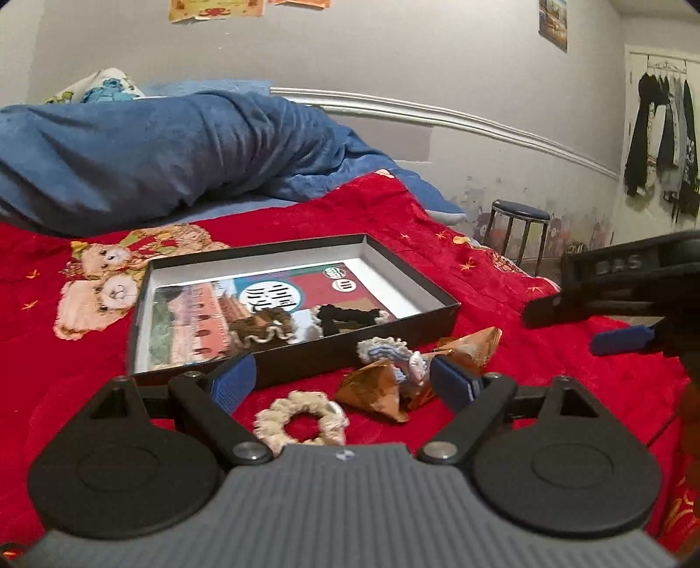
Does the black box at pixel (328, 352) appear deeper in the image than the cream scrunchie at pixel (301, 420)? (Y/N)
Y.
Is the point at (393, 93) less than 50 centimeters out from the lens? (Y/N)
N.
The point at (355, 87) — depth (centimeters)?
Approximately 117.7 centimeters.
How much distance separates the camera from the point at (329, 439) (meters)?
Approximately 0.205 meters.
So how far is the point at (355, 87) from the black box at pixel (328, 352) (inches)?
Approximately 48.8 inches.
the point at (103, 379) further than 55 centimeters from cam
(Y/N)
N.
